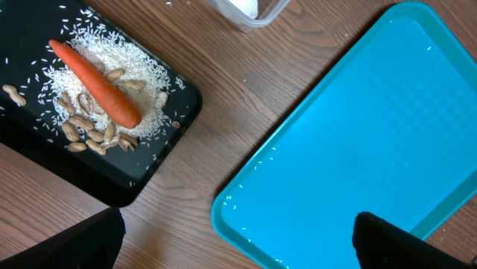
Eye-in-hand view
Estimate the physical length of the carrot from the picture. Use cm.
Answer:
14.0cm.
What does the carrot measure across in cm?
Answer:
2.5cm.
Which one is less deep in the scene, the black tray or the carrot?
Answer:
The carrot.
